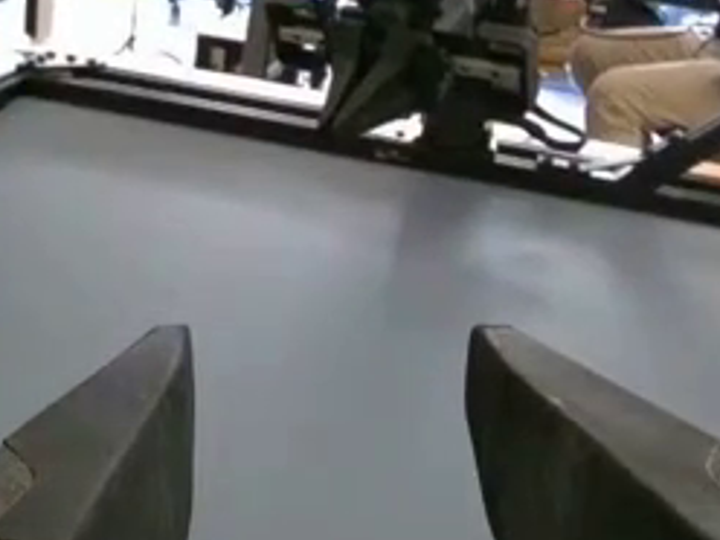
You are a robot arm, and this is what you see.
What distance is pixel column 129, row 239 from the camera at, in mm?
569mm

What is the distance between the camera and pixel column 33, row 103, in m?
0.774m

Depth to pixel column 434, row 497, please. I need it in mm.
400mm

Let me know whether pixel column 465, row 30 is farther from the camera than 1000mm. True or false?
false

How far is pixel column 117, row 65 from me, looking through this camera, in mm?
851mm

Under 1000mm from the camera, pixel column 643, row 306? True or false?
true

